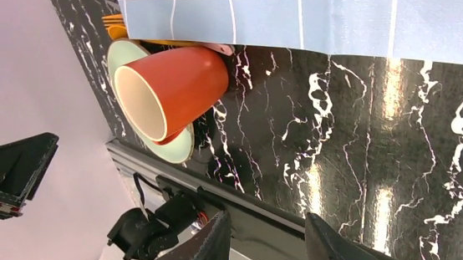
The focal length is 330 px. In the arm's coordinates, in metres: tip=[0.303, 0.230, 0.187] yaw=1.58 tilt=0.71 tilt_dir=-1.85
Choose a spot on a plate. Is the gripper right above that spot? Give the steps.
Plate: pixel (123, 52)
Going straight down, the gripper lands at: (410, 88)
Offset right in the picture ≈ -0.394 m
Offset up in the picture ≈ -0.045 m, after correcting for the viewing angle (in raw pixels, the point is above the landing spot)
Picture right, in the arm's axes = (cos(yaw), sin(yaw)) = (cos(1.58), sin(1.58)) = (-0.009, 1.000)
Picture up, in the arm's axes = (-sin(yaw), cos(yaw)) = (-1.000, -0.009)
Move = offset right × picture right + offset up × picture up = -0.394 × (-0.009, 1.000) + (-0.045) × (-1.000, -0.009) = (0.049, -0.394) m
New position = tip + move = (0.303, 0.230) + (0.049, -0.394) = (0.352, -0.164) m
Length of the move = √(0.049² + (-0.394)²) = 0.397 m
Lined up (within 0.02 m)? 0.397 ≥ 0.02, so no
